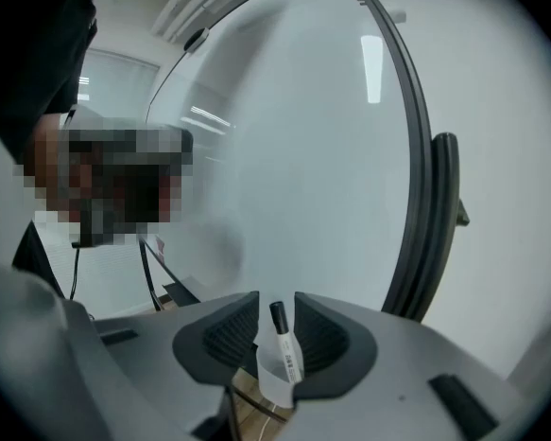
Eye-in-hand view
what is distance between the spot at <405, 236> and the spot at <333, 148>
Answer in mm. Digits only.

102

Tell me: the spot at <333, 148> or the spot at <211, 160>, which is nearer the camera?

spot at <333, 148>

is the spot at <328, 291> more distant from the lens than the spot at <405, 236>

yep

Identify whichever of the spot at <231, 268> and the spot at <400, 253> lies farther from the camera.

spot at <231, 268>

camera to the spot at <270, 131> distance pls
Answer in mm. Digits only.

157

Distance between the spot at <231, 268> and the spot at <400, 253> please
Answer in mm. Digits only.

223

